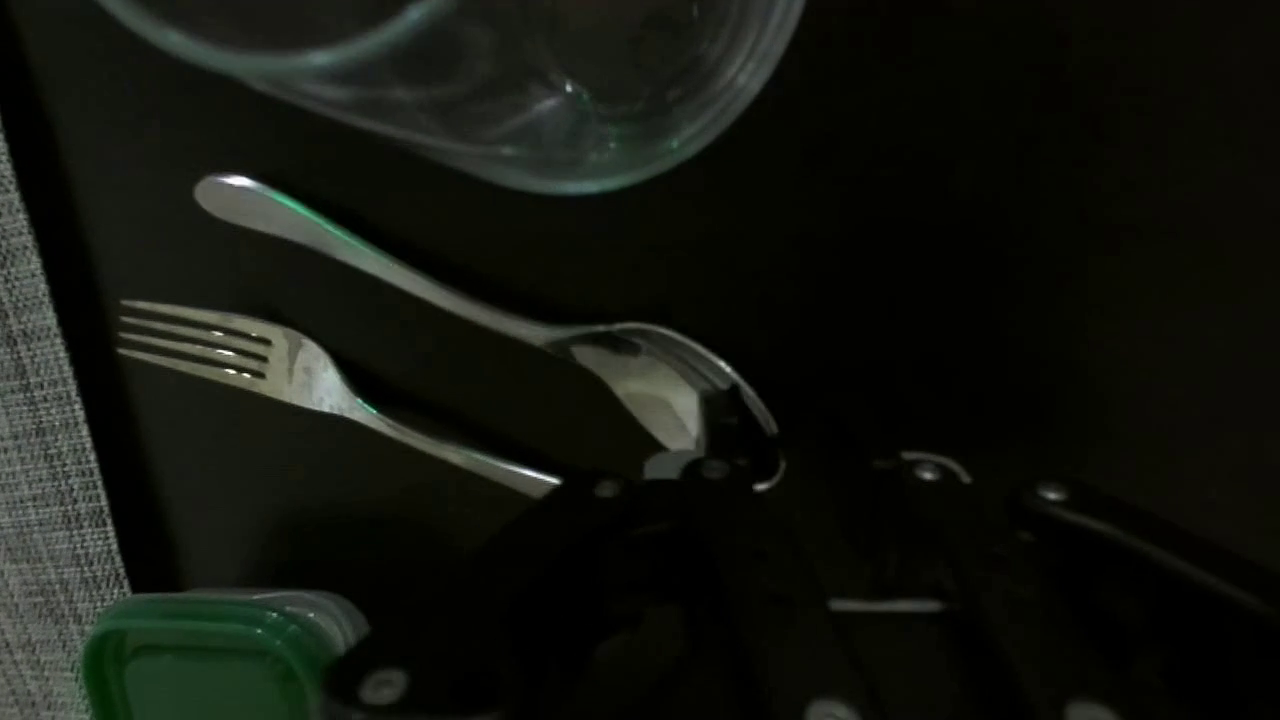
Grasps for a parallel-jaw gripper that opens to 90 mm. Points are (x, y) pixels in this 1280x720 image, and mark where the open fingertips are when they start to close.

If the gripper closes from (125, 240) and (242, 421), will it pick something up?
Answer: No

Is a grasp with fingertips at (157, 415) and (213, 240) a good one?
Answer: Yes

